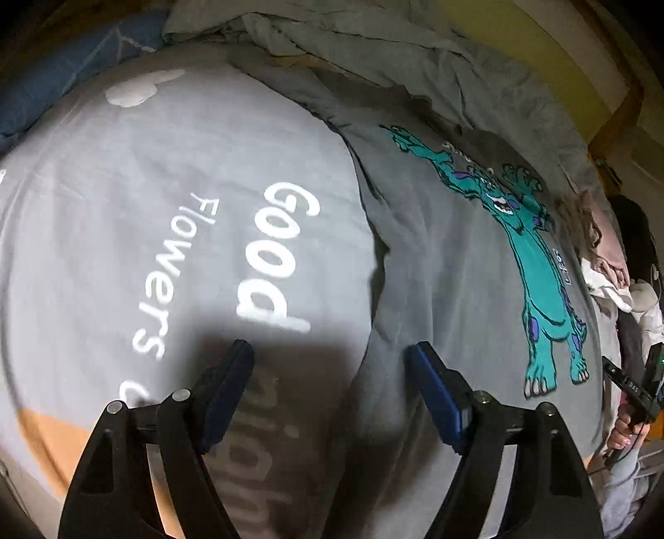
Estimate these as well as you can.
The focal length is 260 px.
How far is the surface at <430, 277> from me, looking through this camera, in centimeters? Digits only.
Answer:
16.2
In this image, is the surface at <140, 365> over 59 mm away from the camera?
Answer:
Yes.
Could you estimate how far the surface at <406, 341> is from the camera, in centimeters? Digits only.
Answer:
13.0
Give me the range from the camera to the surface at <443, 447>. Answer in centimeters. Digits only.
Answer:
11.1
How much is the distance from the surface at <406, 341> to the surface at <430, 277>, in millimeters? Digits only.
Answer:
53
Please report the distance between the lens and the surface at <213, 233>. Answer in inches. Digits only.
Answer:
5.1
